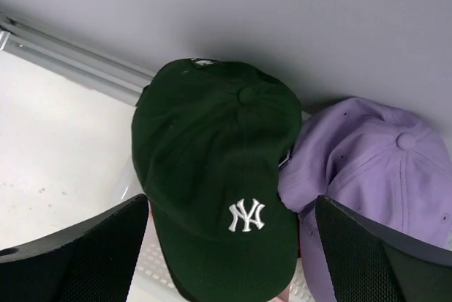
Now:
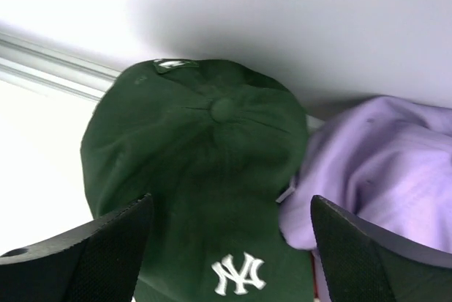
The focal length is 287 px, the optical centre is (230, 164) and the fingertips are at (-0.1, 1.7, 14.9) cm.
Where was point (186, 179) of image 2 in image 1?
[215, 144]
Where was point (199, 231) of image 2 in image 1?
[224, 179]
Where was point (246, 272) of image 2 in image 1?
[252, 213]
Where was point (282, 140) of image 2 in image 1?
[284, 120]
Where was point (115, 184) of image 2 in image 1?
[166, 143]
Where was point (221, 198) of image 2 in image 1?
[241, 157]
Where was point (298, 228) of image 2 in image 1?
[290, 189]
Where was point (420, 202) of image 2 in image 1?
[374, 168]
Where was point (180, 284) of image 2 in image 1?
[203, 220]
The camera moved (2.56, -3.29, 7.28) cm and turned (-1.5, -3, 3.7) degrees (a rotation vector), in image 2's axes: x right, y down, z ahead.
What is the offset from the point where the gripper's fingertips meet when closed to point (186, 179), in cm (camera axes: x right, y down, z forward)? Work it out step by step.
Match in image 1: (215, 144)
Lens distortion: small
Without the rotation = (215, 144) rotated by (1.5, 3, -3.7) degrees = (229, 137)
Shift in x = 229 - 186 = 43 px
Pixels from centre = 229 - 230 = -1 px
Depth = (focal length * move right - pixels from centre * move ahead) / shift = (287 * 2.56 - (-1) * 7.28) / 43 = (734.72 - (-7.28)) / 43 = 742 / 43 = 17.3 cm
Right of the camera = (x - centre x) * depth / focal length = (186 - 230) * 17.3 / 287 = -2.7 cm
Down from the camera = (y - centre y) * depth / focal length = (179 - 164) * 17.3 / 287 = 0.9 cm
From the fingertips = (right, down, depth) - fingertips = (-2.7, 0.9, 17.3) - (-0.1, 1.7, 14.9) = (-2.6, -0.8, 2.4) cm
Would the fingertips close on that exact spot? no
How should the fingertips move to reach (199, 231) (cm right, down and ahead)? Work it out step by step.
Match in image 1: (224, 179)
Lens distortion: small
Without the rotation = (224, 179) rotated by (1.5, 3, -3.7) degrees = (240, 171)
Shift in y = 171 - 231 = -60 px
Pixels from centre = 171 - 164 = 7 px
Depth = (focal length * move down - pixels from centre * move ahead) / shift = (287 * (-3.29) - 7 * 7.28) / (-60) = (-944.23 - 50.96) / (-60) = -995.19 / (-60) = 16.6 cm
Right of the camera = (x - centre x) * depth / focal length = (199 - 230) * 16.6 / 287 = -1.8 cm
Down from the camera = (y - centre y) * depth / focal length = (231 - 164) * 16.6 / 287 = 3.9 cm
From the fingertips = (right, down, depth) - fingertips = (-1.8, 3.9, 16.6) - (-0.1, 1.7, 14.9) = (-1.7, 2.2, 1.7) cm
Would the fingertips close on that exact spot? no
